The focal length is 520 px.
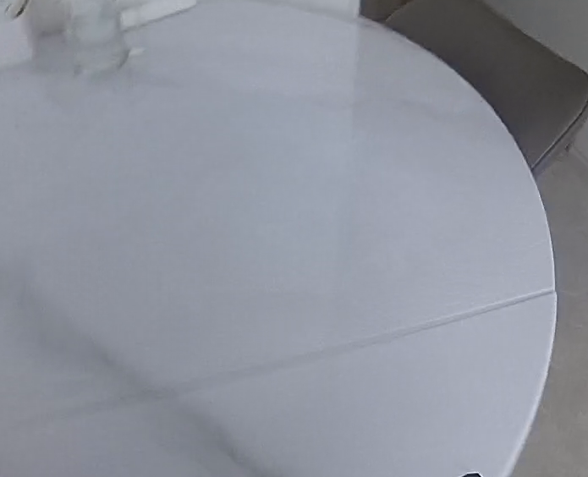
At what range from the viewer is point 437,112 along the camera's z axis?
626 millimetres

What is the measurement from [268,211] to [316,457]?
23.7cm

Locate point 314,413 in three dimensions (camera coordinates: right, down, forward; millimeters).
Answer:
(15, 115, 335)

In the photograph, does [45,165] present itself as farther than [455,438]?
Yes

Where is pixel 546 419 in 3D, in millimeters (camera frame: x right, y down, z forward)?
(626, 406, 1111)

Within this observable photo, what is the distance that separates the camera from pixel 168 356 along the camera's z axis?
36.3cm

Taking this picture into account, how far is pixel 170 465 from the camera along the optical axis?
0.993ft

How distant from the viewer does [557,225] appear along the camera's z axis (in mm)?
1614

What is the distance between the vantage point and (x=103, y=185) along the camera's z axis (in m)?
0.504

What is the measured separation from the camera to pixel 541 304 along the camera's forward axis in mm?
408

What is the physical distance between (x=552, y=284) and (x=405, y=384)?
0.595 ft

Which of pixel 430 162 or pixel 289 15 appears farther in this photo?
pixel 289 15

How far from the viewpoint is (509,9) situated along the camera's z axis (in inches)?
80.82

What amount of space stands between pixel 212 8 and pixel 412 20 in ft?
1.134

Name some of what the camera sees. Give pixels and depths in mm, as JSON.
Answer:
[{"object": "white marbled table", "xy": [146, 252], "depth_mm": 437}]

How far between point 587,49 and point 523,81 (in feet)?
4.797

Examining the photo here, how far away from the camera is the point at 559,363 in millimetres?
1230

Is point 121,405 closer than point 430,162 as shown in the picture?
Yes
